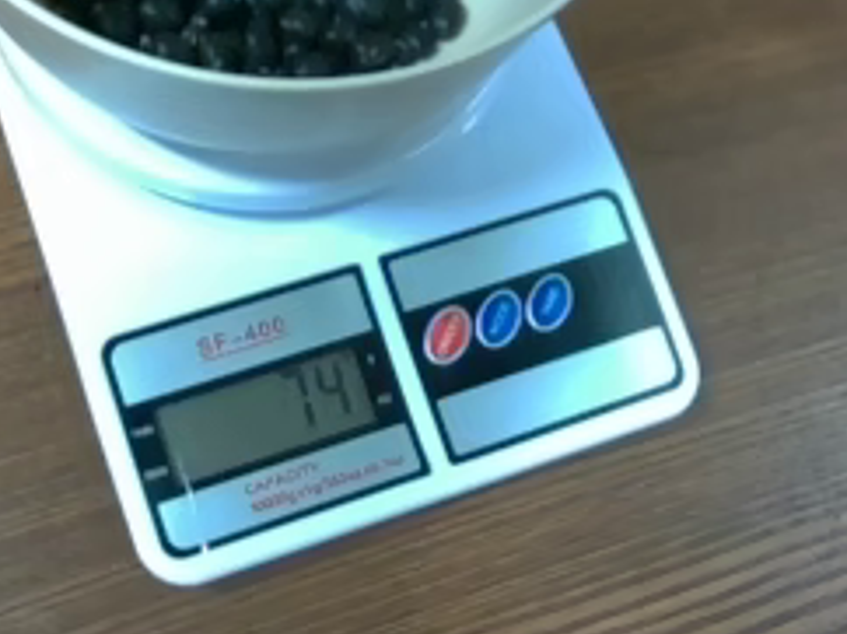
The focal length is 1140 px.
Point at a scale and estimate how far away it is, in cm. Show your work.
Location: (372, 331)
Edge pixels: (61, 303), (599, 124)
Span in pixels = √((599 − 61)² + (303 − 124)²) = 567 px
True span ≈ 15.0 cm
Distance = focal length × true span / span in pixels = 1140 × 15.0 / 567 = 30.2 cm
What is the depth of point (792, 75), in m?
0.346
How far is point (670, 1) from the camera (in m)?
0.349
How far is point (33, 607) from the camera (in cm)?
27.8
